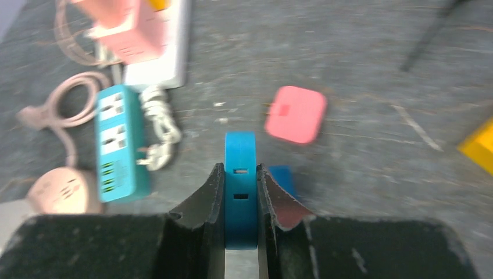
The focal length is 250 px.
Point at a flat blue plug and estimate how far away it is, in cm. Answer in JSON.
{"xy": [240, 186], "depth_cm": 12.5}
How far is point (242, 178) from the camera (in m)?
0.127
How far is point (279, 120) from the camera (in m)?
0.292
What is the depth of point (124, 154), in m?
0.313
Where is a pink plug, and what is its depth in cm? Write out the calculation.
Location: (295, 114)
Opposite edges: (269, 106), (321, 121)
Apparent size = √((321 − 269)² + (121 − 106)²) = 54 px
Real size ≈ 6.2 cm
Distance = focal length × real size ÷ apparent size = 250 × 6.2 ÷ 54 = 28.7 cm
